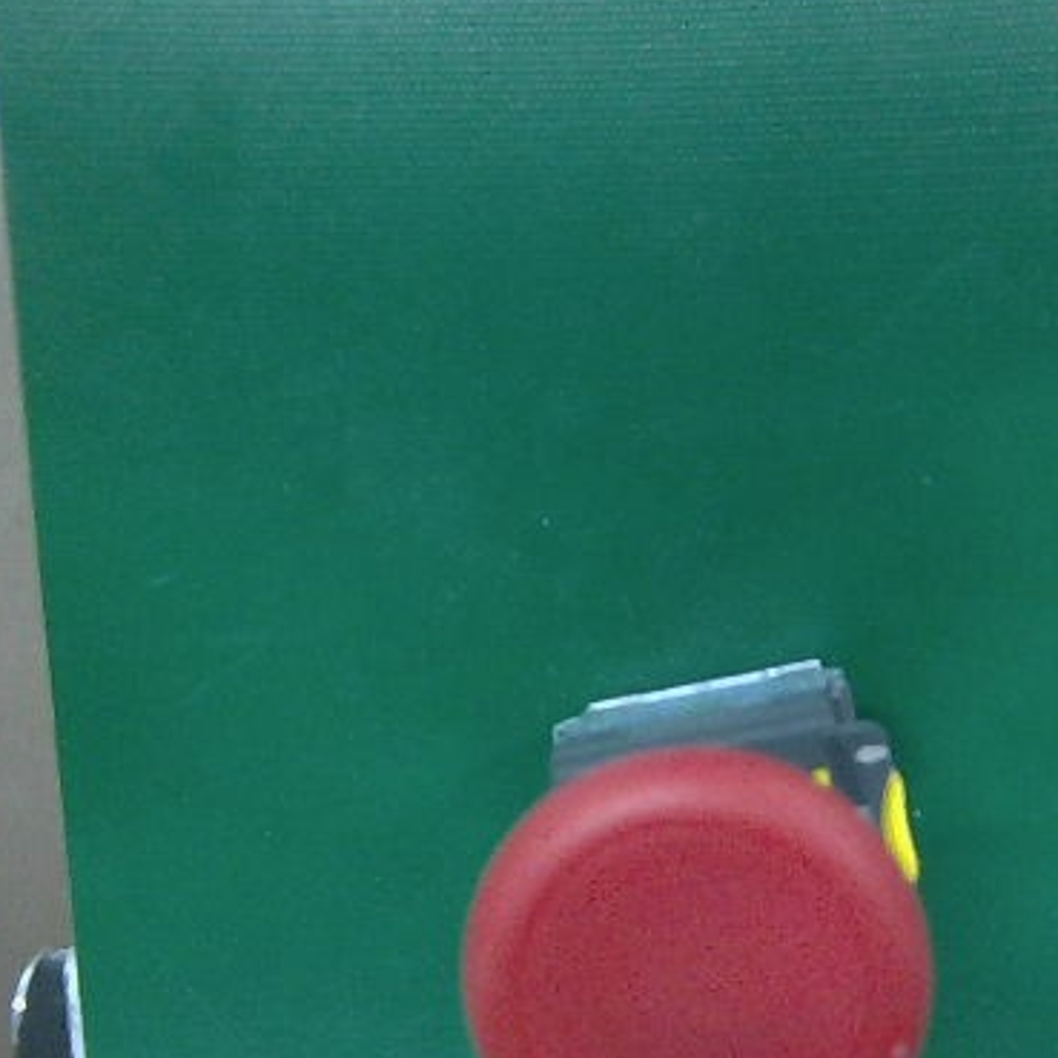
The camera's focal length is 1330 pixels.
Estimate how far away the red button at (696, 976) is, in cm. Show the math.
Real size ≈ 5.0 cm
Edges: (465, 976), (930, 976)
Size in the image = 930 − 465 = 465 px
Distance = focal length × real size / size in the image = 1330 × 5.0 / 465 = 14.3 cm
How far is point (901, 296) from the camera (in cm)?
16.6
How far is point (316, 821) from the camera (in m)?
0.180
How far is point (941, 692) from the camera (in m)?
0.174
